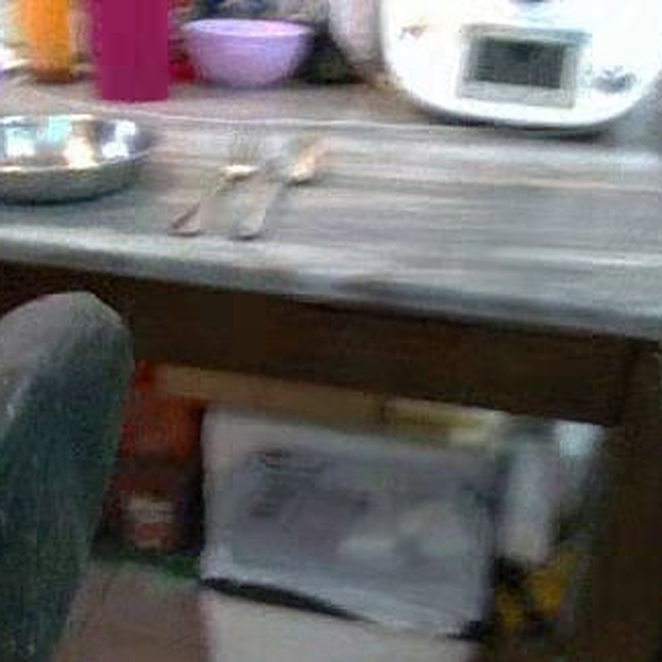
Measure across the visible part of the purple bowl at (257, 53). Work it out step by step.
True span ≈ 13.0 cm
Opposite edges: (188, 53), (305, 53)
Span in the image = 305 − 188 = 117 px
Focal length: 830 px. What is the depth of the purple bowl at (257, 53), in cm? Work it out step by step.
Distance from the camera = focal length × true span ÷ span in the image = 830 × 13.0 ÷ 117 = 92.2 cm
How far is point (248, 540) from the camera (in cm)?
89.1
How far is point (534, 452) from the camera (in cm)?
93.5
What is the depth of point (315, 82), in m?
0.959
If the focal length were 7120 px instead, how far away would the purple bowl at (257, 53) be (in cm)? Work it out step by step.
Distance from the camera = focal length × true span ÷ span in the image = 7120 × 13.0 ÷ 117 = 791.1 cm
